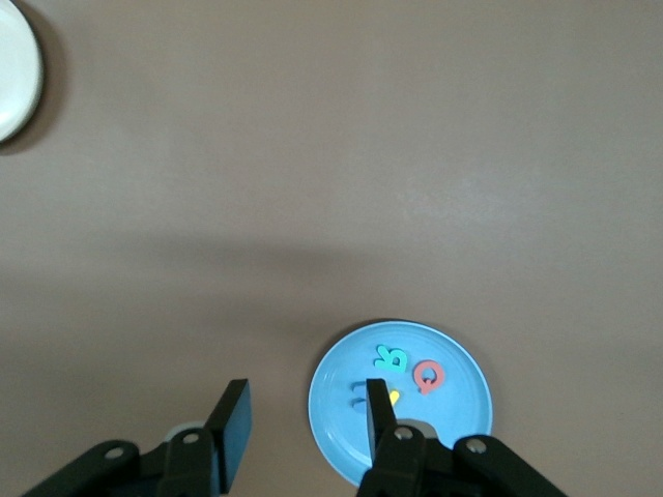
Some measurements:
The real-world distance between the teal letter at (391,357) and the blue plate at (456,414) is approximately 9.6 centimetres.
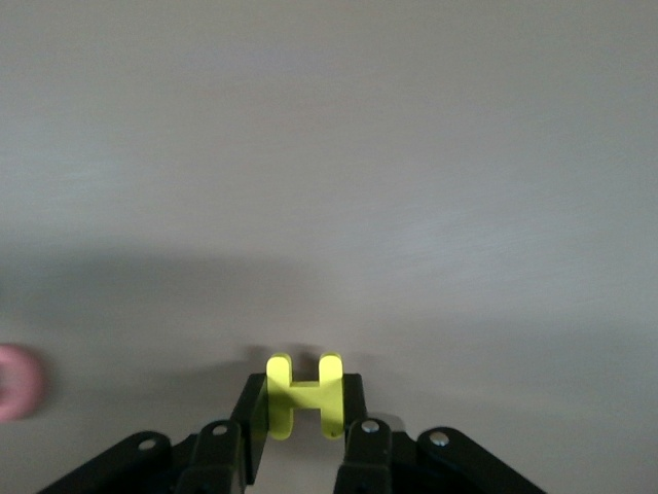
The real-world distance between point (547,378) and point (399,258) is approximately 9.2 centimetres.
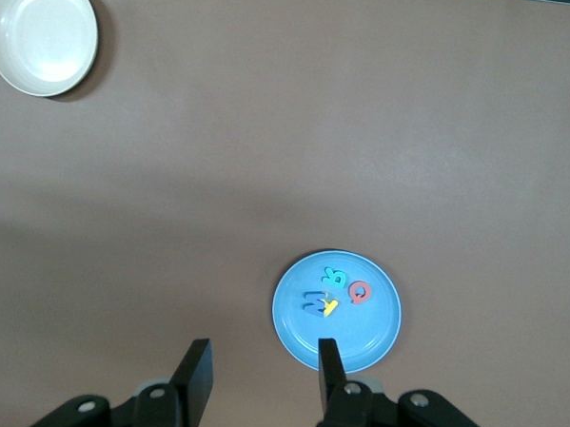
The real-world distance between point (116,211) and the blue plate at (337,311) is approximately 41.0 centimetres.
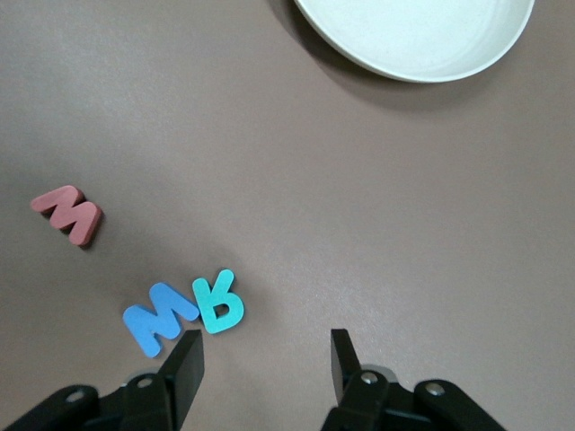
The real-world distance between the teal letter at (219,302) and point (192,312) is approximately 1.7 centimetres.
